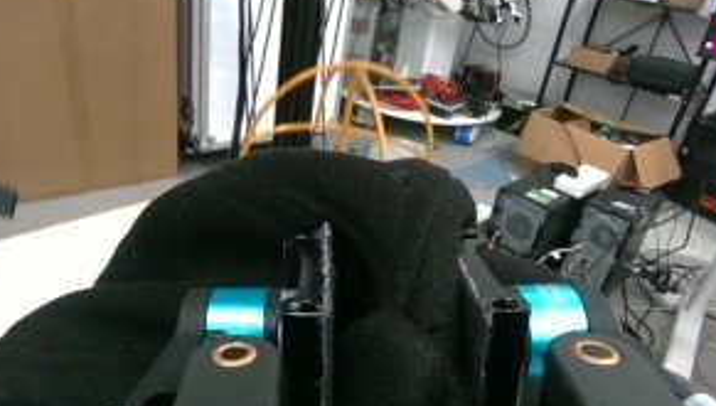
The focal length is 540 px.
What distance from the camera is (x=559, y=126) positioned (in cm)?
251.2

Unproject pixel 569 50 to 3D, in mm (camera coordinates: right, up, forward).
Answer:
(1161, 836, 3081)

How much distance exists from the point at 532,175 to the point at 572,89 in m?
1.658

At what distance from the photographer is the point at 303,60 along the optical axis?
140.2 cm

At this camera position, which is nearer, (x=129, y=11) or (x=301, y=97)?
(x=301, y=97)

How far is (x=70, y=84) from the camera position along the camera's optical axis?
66.14 inches

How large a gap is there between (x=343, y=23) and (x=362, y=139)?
68.8 cm

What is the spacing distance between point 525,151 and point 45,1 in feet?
6.789

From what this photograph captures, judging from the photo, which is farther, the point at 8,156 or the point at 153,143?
the point at 153,143

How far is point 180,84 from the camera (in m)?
2.011

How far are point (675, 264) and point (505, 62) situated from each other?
5.753 ft

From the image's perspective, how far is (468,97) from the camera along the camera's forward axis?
9.910ft

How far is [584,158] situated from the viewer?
8.010ft

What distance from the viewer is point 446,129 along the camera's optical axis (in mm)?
3015

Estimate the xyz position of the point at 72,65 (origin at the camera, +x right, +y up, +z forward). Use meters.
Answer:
(-0.903, 0.435, 1.661)

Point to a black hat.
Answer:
[394,225]

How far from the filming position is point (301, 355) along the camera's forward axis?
0.077 meters

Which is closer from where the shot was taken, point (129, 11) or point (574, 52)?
point (129, 11)
